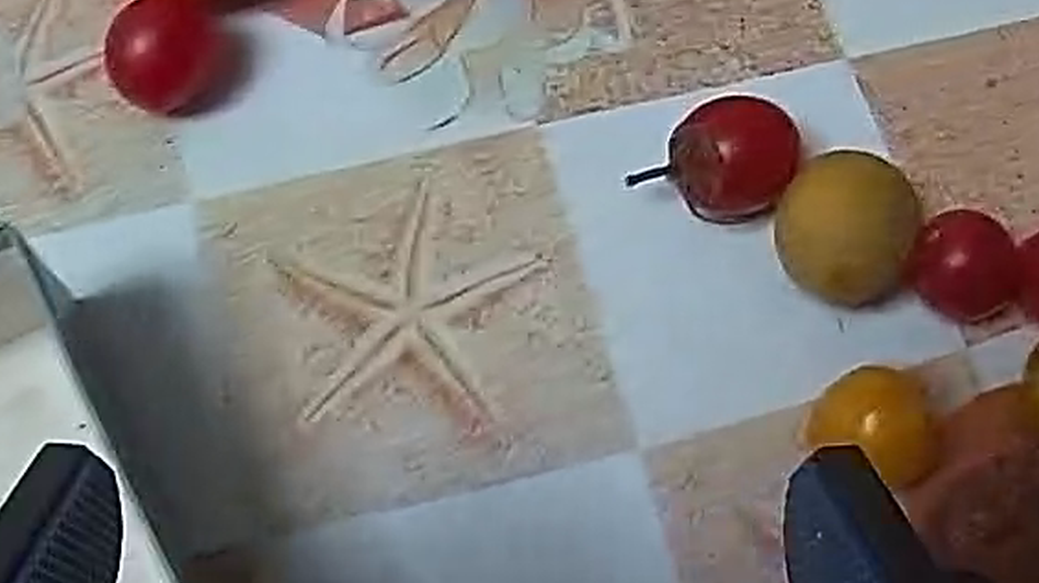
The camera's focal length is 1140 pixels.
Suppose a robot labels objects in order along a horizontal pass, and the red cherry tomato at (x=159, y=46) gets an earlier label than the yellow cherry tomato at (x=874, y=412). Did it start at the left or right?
Left
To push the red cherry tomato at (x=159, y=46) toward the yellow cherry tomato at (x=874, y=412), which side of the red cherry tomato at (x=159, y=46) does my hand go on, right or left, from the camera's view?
Left
